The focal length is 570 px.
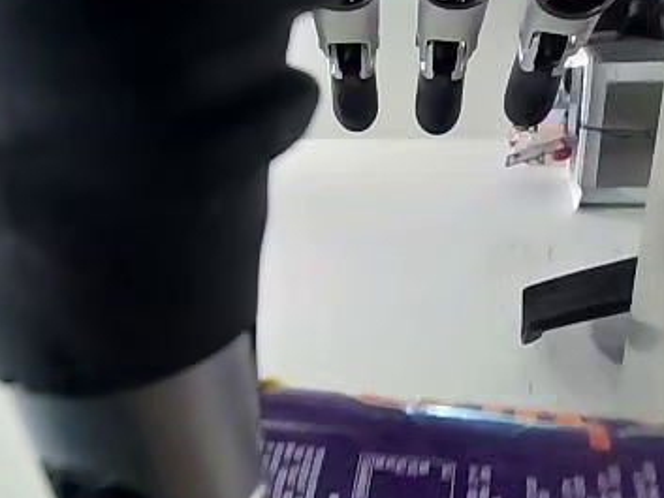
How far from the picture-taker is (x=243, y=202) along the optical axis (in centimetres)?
6.1

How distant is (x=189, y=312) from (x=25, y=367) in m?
0.018

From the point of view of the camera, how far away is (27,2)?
46 mm

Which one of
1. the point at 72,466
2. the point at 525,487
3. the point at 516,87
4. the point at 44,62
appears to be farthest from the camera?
the point at 516,87

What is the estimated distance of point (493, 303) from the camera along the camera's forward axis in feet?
3.889

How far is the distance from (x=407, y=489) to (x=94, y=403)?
0.192ft

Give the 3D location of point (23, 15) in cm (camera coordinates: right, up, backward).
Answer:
(-2.4, 1.8, -4.6)

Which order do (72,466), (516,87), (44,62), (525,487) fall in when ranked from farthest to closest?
(516,87) > (525,487) > (72,466) > (44,62)

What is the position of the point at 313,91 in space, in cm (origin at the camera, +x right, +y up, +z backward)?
(-0.2, 1.7, -6.2)

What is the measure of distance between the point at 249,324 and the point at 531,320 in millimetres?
963

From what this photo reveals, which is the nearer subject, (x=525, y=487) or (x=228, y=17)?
(x=228, y=17)

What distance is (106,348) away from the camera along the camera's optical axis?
62 millimetres

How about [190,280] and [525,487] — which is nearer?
[190,280]

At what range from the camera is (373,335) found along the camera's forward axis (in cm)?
114.0

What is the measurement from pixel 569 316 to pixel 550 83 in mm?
840

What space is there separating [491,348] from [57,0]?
43.12 inches

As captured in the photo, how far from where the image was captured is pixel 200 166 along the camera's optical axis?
0.182 feet

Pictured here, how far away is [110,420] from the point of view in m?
0.066

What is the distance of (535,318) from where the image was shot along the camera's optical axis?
0.960m

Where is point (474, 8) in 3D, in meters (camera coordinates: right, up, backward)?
(0.040, 0.067, -0.155)

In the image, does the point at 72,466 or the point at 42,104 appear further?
the point at 72,466

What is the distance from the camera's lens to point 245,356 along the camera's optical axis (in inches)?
2.84
